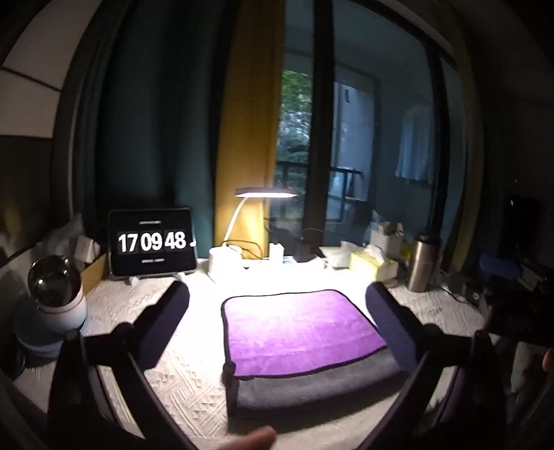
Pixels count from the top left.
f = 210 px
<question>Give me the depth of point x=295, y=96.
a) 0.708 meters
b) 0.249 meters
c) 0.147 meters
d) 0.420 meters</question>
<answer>a</answer>
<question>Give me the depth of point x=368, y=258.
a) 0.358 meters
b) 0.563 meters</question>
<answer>b</answer>
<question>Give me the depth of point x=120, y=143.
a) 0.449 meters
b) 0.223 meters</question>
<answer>a</answer>
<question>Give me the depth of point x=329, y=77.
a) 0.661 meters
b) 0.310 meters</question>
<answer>a</answer>
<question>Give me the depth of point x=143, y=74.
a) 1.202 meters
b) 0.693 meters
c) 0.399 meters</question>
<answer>c</answer>
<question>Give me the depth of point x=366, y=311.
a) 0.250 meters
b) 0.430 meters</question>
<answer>b</answer>
